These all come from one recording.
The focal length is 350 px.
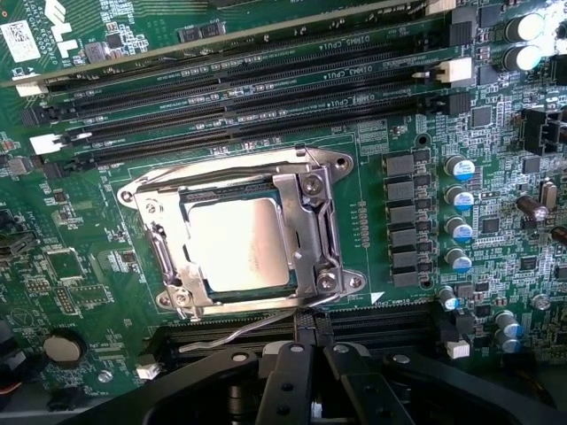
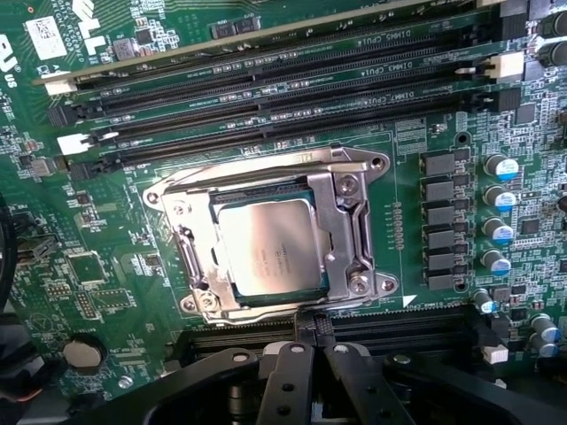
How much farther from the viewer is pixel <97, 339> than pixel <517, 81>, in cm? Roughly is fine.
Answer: 6 centimetres
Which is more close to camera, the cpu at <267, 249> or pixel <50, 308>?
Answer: the cpu at <267, 249>
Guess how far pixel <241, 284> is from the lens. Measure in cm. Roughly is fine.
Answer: 15 centimetres
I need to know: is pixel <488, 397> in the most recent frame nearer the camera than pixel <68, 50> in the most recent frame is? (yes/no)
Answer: yes
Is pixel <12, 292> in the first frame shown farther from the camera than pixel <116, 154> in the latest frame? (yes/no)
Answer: yes
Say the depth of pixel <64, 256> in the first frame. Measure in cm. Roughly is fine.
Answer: 17 centimetres
